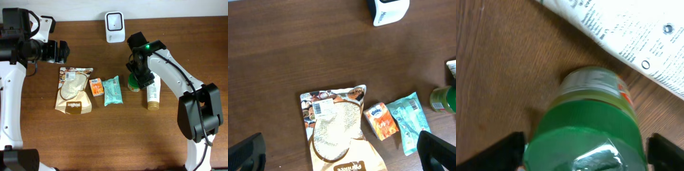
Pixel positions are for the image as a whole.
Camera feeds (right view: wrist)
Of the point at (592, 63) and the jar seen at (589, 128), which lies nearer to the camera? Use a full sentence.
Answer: Comparing the point at (592, 63) and the jar seen at (589, 128), the smaller distance from the camera belongs to the jar seen at (589, 128).
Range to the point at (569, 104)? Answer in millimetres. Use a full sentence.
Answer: Relative to the camera, the point at (569, 104) sits at a depth of 83 mm.
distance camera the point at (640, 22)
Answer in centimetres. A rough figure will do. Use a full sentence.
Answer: The point at (640, 22) lies at roughly 9 cm from the camera.
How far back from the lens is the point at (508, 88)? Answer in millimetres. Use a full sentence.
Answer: The point at (508, 88) has a depth from the camera of 172 mm.
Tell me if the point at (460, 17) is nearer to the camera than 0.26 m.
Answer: yes
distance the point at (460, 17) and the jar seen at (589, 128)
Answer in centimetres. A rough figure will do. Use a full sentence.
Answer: The distance separating the point at (460, 17) and the jar seen at (589, 128) is roughly 16 cm.
